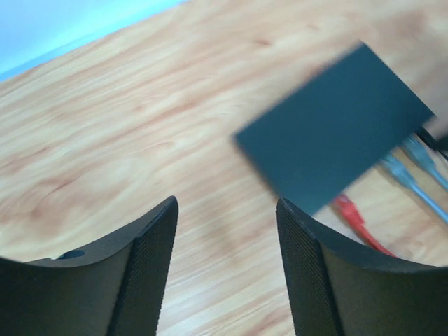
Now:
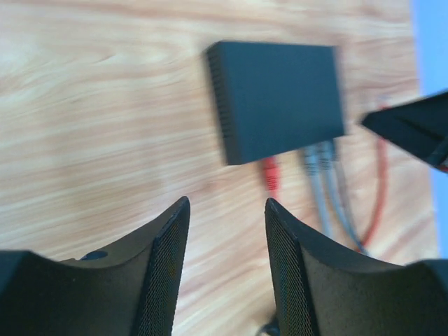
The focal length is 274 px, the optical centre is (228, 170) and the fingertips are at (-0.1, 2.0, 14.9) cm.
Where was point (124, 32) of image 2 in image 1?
[177, 125]
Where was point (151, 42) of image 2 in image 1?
[195, 123]
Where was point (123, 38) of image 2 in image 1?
[177, 130]
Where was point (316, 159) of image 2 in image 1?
[401, 169]
